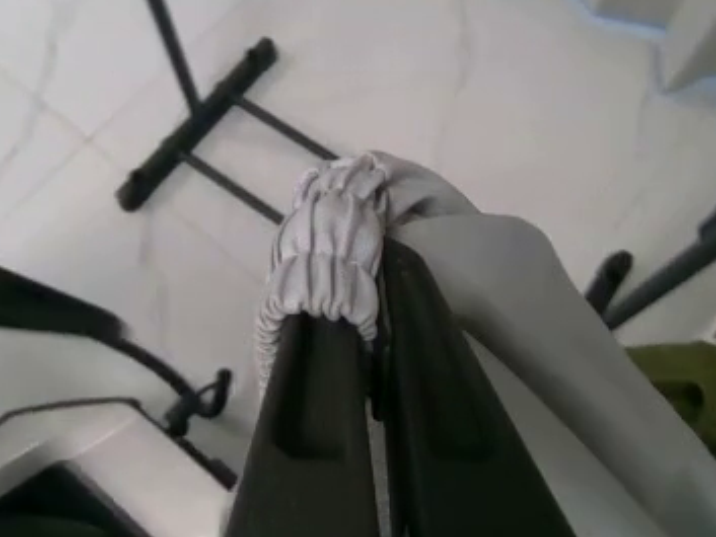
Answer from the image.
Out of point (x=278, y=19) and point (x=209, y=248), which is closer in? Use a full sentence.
Measured from the camera, the closer of point (x=278, y=19) and point (x=209, y=248) is point (x=209, y=248).
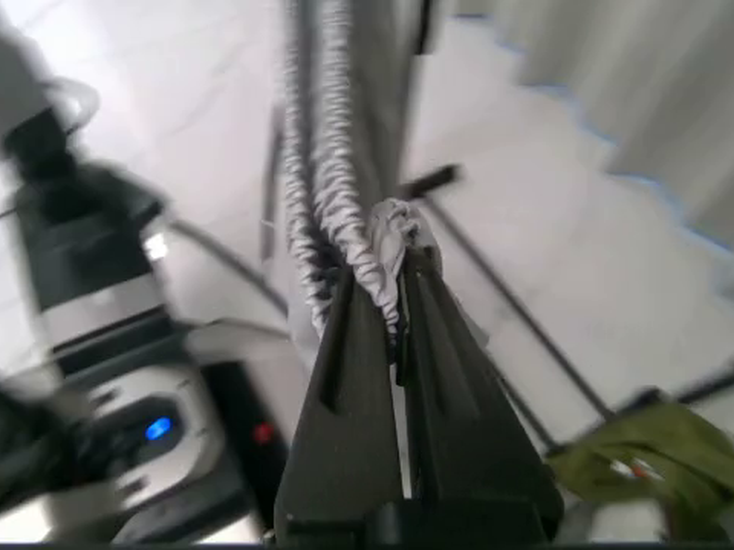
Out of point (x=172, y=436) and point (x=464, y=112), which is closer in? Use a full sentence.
Measured from the camera, the closer of point (x=172, y=436) and point (x=464, y=112) is point (x=172, y=436).
